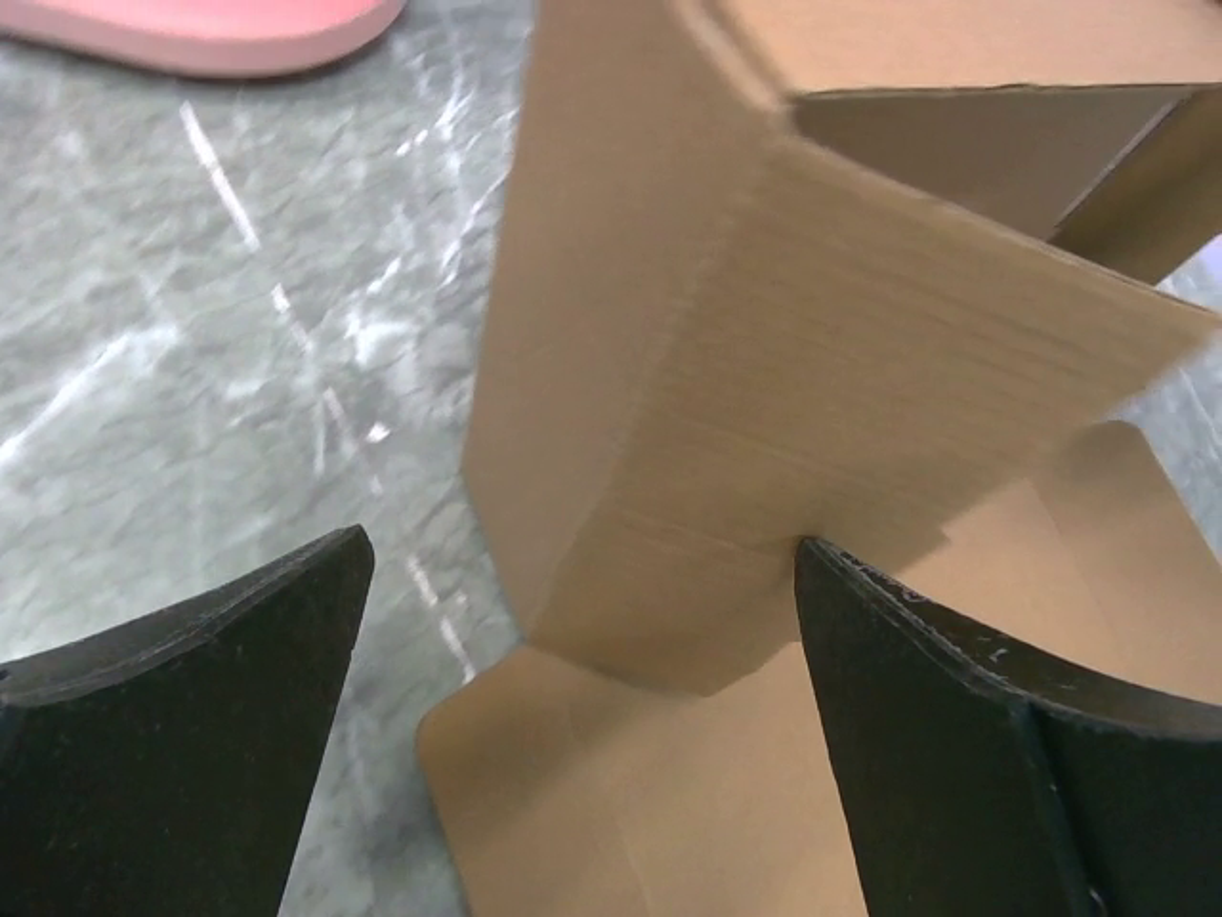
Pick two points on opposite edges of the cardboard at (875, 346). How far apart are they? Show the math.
Physical size ≈ 14.2 cm
Endpoints: (484, 346), (1198, 346)
Size in the image = 1198 − 484 = 714 px
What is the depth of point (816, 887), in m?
0.249
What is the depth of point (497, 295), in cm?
17.5
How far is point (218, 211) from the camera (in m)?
0.251
